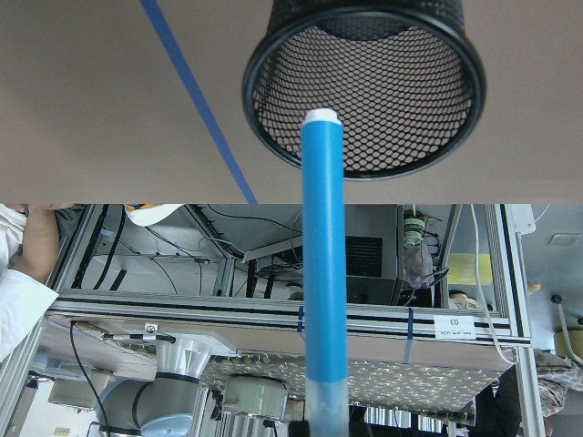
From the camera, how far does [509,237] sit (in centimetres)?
99.5

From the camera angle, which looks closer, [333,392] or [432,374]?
[333,392]

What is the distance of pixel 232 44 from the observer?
0.875 feet

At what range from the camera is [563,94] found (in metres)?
0.274

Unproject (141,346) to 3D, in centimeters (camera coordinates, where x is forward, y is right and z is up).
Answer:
(132.6, -47.4, -40.9)

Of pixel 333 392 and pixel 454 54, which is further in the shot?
pixel 454 54

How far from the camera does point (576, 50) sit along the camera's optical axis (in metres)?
0.244

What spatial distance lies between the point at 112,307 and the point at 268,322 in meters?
0.424

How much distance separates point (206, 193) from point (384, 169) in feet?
0.897

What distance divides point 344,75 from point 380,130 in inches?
1.51

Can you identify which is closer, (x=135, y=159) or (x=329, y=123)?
(x=329, y=123)

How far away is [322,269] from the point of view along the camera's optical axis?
139 mm

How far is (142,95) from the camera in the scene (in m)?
0.319

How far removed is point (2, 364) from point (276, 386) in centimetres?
93.9

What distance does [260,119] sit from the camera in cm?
19.3

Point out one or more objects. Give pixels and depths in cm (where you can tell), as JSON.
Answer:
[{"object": "black mesh cup", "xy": [364, 82]}, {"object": "blue pen", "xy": [323, 273], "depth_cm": 13.9}]

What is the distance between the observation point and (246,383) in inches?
64.05

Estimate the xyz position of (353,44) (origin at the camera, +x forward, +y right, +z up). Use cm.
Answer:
(22.8, 3.4, 9.4)
